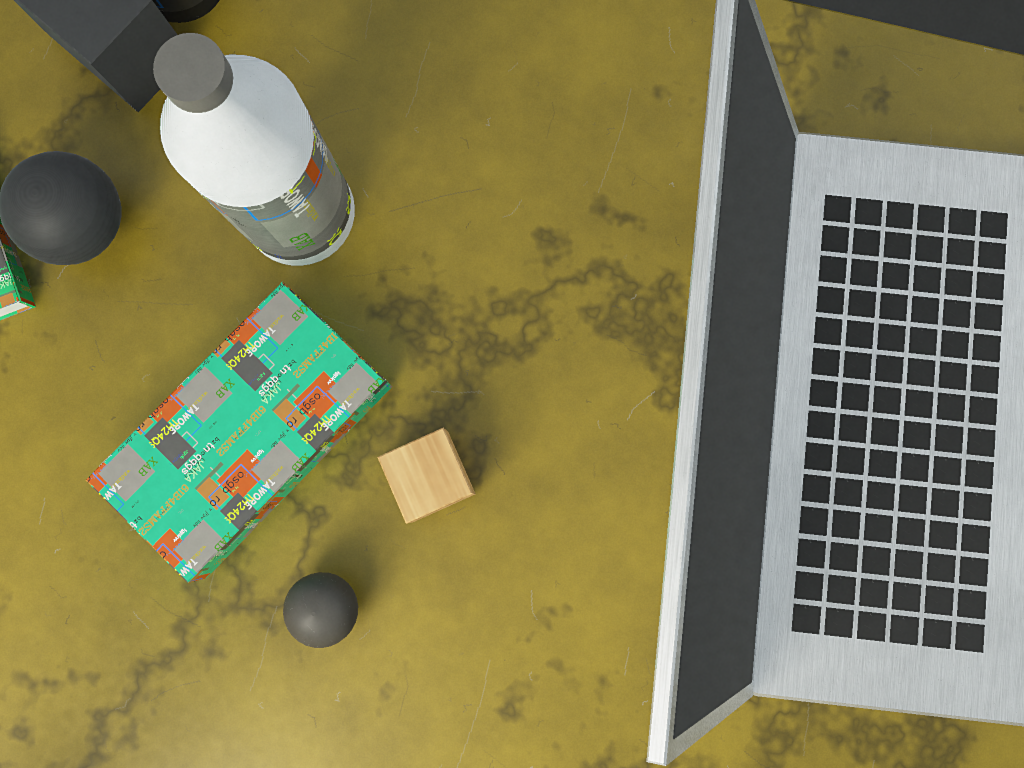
<question>At what distance from the camera does the box seen at (238, 434) appear (centimeters)? Answer in JSON.</question>
<answer>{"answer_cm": 59.1}</answer>
<question>Tell me how far into the scene the bottle seen at (252, 150) sits, measured from the camera. I need it in centimeters. Answer in JSON.</question>
<answer>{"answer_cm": 47.3}</answer>
<question>The ball seen at (60, 208) is how far from the camera (centimeters)? Answer in JSON.</question>
<answer>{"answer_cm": 58.0}</answer>
